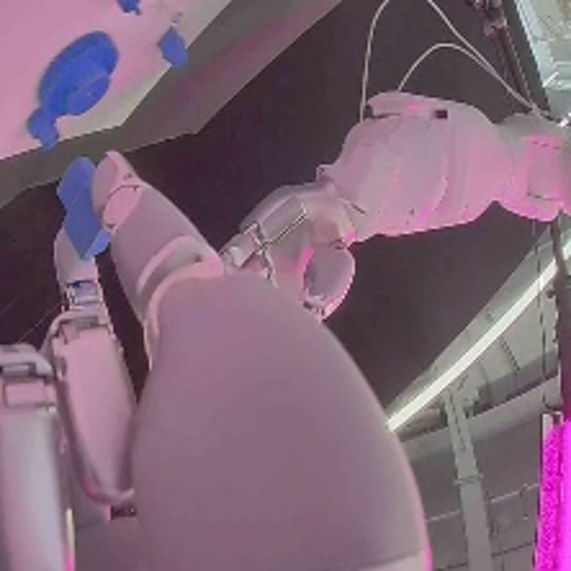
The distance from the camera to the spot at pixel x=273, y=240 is 28.7cm.
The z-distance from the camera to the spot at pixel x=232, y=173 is 92.5cm.
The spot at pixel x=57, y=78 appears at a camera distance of 16.5cm.
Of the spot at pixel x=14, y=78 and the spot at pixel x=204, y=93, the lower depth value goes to the spot at pixel x=14, y=78.
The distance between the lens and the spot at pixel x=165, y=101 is 42.5cm.
